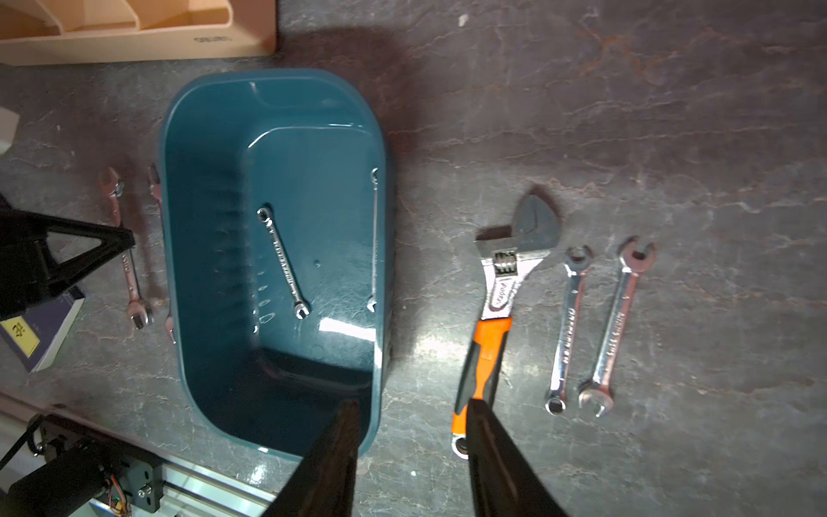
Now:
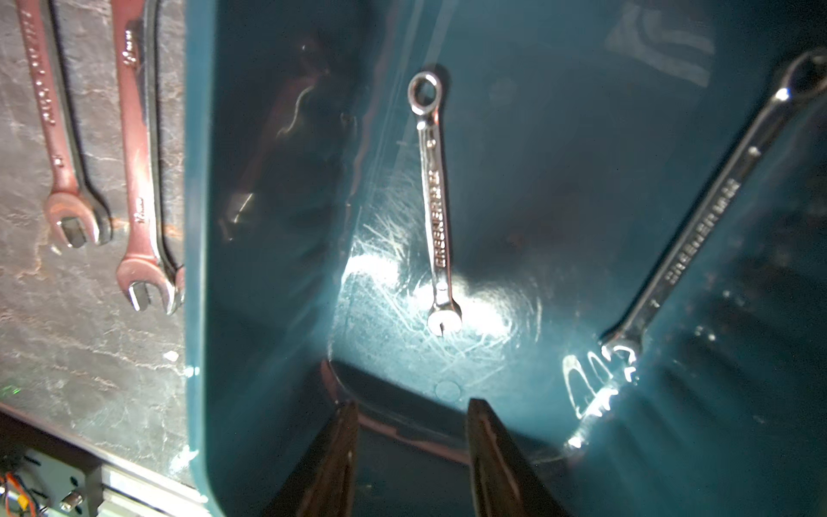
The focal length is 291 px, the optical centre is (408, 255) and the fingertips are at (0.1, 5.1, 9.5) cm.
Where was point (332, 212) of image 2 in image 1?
[241, 270]
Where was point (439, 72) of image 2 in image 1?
[267, 205]
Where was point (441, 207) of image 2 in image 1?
[283, 256]
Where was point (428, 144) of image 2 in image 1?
[270, 232]
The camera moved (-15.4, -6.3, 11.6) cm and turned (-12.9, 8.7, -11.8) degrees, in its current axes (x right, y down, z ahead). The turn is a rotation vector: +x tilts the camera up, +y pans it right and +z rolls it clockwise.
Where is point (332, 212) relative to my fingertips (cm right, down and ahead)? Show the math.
Same point in image 1: (241, 270)
Lens distortion: small
Corrected for the turn = (241, 270) rotated by (12.9, -8.7, 11.8) degrees = (178, 157)
Shift in x = 178 - 332 = -154 px
Pixels from centre = 178 - 408 = -230 px
Depth = (focal length * move right - pixels from centre * move ahead) / shift = (291 * (-15.4) - (-230) * 11.6) / (-154) = (-4481.4 - (-2668)) / (-154) = -1813.4 / (-154) = 11.8 cm
Right of the camera = (x - centre x) * depth / focal length = (332 - 408) * 11.8 / 291 = -3.1 cm
Down from the camera = (y - centre y) * depth / focal length = (212 - 255) * 11.8 / 291 = -1.7 cm
From the fingertips = (right, down, depth) - fingertips = (-3.1, -1.7, 11.8) - (0.1, 5.1, 9.5) = (-3.2, -6.8, 2.3) cm
If I closed now, would that point be between the fingertips? no
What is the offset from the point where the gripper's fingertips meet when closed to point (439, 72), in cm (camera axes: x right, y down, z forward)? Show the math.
Same point in image 1: (267, 205)
Lens distortion: small
Corrected for the turn = (267, 205) rotated by (12.9, -8.7, 11.8) degrees = (216, 86)
Shift in x = 216 - 439 = -223 px
Pixels from centre = 216 - 408 = -192 px
Depth = (focal length * move right - pixels from centre * move ahead) / shift = (291 * (-15.4) - (-192) * 11.6) / (-223) = (-4481.4 - (-2227.2)) / (-223) = -2254.2 / (-223) = 10.1 cm
Right of the camera ~ 1.1 cm
Down from the camera ~ -5.9 cm
From the fingertips = (right, down, depth) - fingertips = (1.1, -5.9, 10.1) - (0.1, 5.1, 9.5) = (1.0, -11.0, 0.6) cm
If I closed now, would that point be between the fingertips? no
